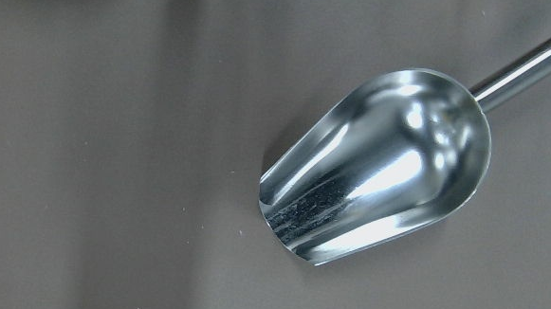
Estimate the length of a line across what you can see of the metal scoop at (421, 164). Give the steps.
True size ≈ 9.5 cm
Edge pixels: (386, 74), (443, 218)
Apparent size = √((443 − 386)² + (218 − 74)²) = 155 px
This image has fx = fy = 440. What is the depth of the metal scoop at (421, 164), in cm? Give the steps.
Depth = focal length × true size ÷ apparent size = 440 × 9.5 ÷ 155 = 27.0 cm
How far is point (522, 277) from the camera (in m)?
0.307
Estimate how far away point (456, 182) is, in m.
0.271
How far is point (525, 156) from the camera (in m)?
0.301
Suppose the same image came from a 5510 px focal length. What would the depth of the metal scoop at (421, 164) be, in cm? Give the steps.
Depth = focal length × true size ÷ apparent size = 5510 × 9.5 ÷ 155 = 337.7 cm
